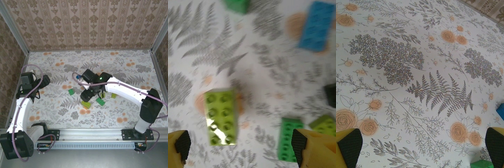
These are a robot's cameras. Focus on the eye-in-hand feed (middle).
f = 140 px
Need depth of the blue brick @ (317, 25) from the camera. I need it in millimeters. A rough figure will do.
187mm
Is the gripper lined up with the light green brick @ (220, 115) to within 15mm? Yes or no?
no
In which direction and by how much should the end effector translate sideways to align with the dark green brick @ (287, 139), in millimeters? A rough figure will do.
right 73mm
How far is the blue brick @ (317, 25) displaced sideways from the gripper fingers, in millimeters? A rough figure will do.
right 107mm
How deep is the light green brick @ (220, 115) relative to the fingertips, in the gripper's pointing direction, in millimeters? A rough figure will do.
53mm
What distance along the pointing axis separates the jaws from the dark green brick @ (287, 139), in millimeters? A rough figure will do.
81mm
